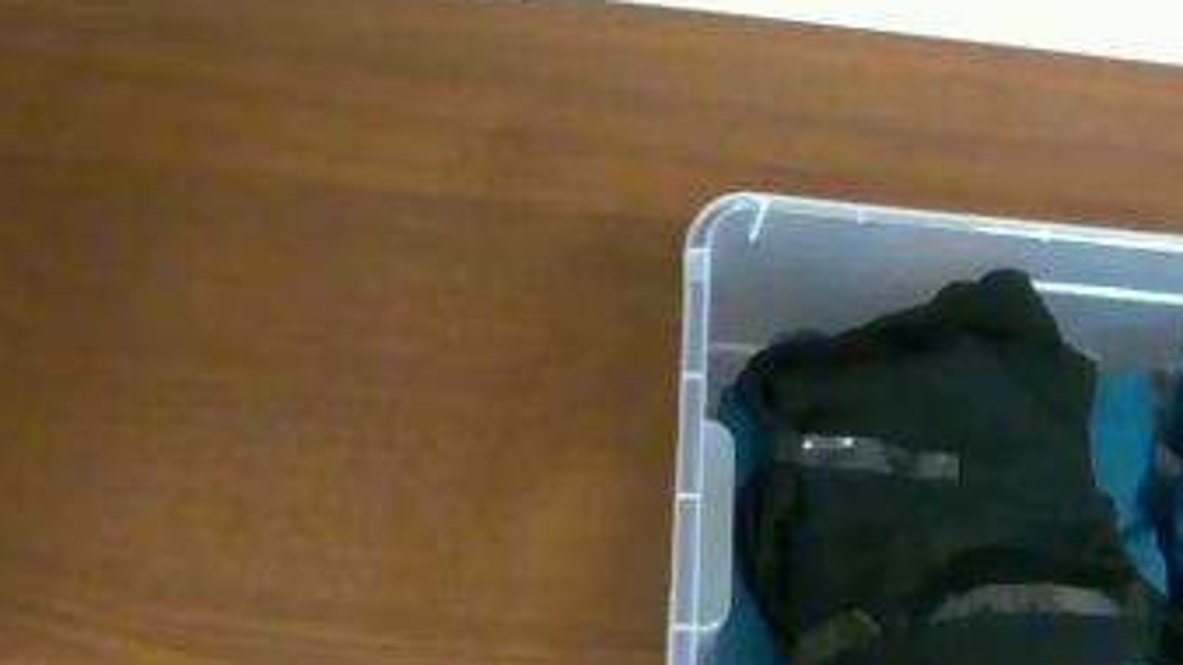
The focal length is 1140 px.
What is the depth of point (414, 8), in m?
0.699
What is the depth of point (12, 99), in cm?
66.7
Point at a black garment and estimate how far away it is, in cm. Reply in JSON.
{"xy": [950, 593], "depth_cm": 43.8}
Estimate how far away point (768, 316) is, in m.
0.561
